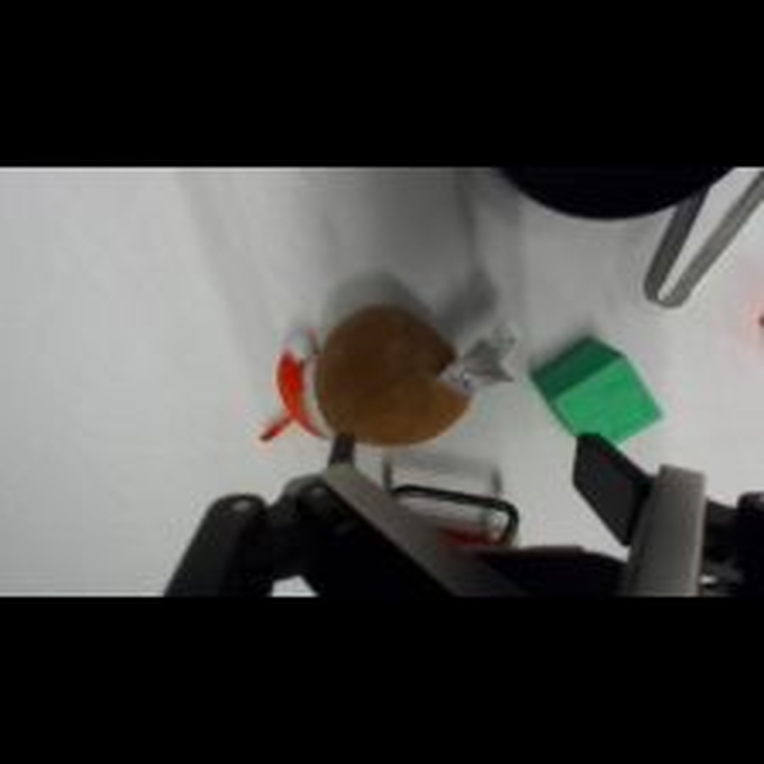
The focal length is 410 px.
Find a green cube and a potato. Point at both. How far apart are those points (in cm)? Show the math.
Green cube: at (595, 387), depth: about 28.0 cm
Potato: at (390, 373), depth: about 25.5 cm
Offset in the image plane: about 14.0 cm
Depth offset = 28.0 - 25.5 = 2.5 cm
Straight-line distance = sqrt(offset in the image plane^2 + depth offset^2) = sqrt(14.0^2 + 2.5^2) = 14.2 cm
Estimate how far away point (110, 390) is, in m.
0.342
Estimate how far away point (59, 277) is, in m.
0.312
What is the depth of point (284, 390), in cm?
30.3
